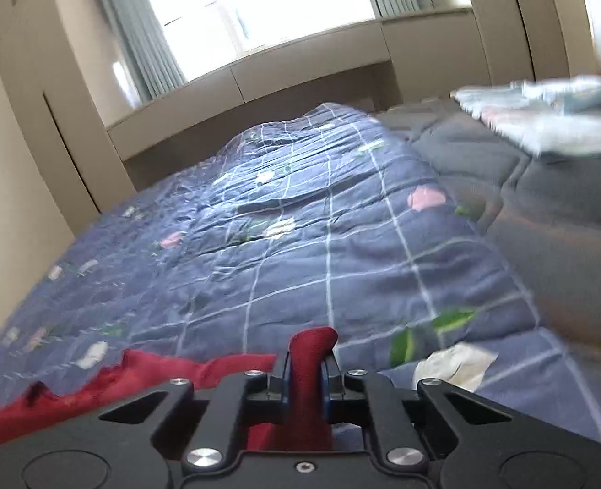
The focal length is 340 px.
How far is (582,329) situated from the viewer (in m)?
0.18

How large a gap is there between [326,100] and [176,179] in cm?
88.3

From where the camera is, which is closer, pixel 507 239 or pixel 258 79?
pixel 507 239

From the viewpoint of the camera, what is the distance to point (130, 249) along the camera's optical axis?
614mm

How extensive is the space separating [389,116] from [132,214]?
76.0 cm

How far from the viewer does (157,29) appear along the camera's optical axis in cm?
159.6

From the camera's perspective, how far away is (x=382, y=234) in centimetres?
30.8

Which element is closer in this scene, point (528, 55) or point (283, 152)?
point (283, 152)

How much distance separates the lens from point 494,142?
0.52m

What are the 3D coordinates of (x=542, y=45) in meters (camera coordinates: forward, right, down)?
(1.191, 1.209, -1.055)

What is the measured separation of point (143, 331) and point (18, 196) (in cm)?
174.5

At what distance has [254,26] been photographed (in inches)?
70.10

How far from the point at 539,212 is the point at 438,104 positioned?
2.271 feet

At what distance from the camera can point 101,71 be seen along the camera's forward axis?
1480mm

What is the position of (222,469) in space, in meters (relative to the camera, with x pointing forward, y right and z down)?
(0.050, -0.014, 0.040)

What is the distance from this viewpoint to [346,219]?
36.4 cm

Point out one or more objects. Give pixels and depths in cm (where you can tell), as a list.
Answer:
- red garment (309, 363)
- grey blanket (576, 234): 26.4 cm

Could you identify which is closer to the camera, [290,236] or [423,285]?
[423,285]
